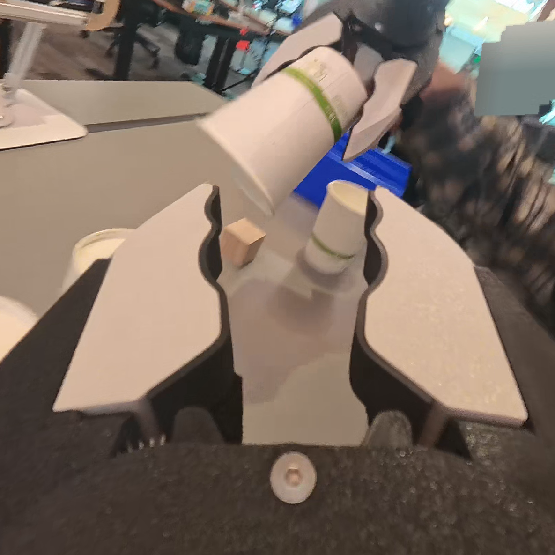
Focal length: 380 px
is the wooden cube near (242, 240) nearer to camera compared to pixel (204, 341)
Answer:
No
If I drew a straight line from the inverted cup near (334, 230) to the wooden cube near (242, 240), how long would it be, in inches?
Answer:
The distance is about 5.0 in.
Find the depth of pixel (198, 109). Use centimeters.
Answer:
The camera is 82.5 cm from pixel (198, 109).
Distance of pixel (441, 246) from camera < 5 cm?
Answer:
No
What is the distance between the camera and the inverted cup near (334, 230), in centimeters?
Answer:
Its depth is about 49.4 cm.
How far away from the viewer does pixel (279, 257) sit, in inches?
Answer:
Pixel (279, 257) sits about 20.6 in away.
